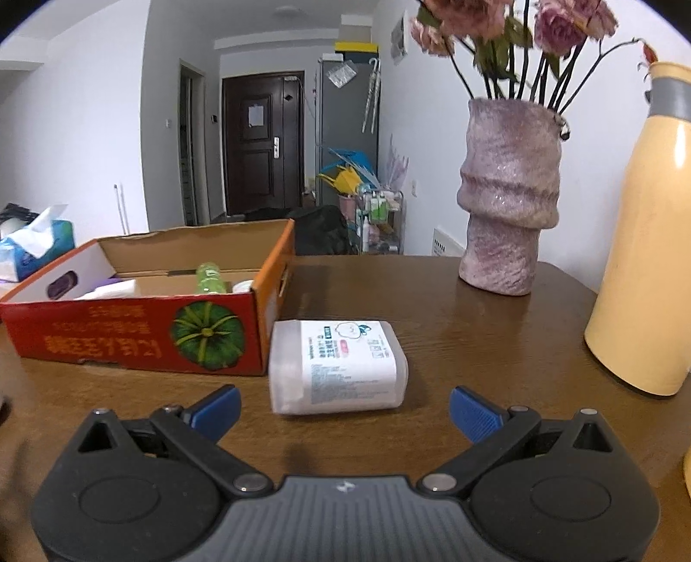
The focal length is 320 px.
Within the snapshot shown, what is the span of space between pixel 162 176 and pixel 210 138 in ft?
4.666

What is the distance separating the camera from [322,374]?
0.181 metres

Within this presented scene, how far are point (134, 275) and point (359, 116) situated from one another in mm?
2647

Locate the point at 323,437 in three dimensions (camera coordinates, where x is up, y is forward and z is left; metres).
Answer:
(-0.076, 0.186, 0.014)

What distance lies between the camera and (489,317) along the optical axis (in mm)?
321

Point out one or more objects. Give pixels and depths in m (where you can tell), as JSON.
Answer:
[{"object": "white cap", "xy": [242, 286]}, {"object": "red cardboard box", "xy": [129, 333], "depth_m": 0.209}, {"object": "yellow flask", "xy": [648, 242]}, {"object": "printed label", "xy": [339, 368], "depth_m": 0.183}]

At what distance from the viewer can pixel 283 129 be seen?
3863mm

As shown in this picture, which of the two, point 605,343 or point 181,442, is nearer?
point 181,442

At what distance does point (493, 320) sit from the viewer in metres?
0.316

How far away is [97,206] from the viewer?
2.068 metres

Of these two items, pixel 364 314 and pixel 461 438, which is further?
pixel 364 314

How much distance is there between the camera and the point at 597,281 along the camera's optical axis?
46.4 cm

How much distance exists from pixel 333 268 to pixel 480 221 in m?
0.206

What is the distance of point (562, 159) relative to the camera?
514 millimetres

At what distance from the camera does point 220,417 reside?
0.345 feet

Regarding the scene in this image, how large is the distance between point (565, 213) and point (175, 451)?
73.0 cm

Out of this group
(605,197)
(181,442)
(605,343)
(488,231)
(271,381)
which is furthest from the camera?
(605,197)

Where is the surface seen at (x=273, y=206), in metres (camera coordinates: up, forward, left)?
(1.514, 4.357, 1.057)
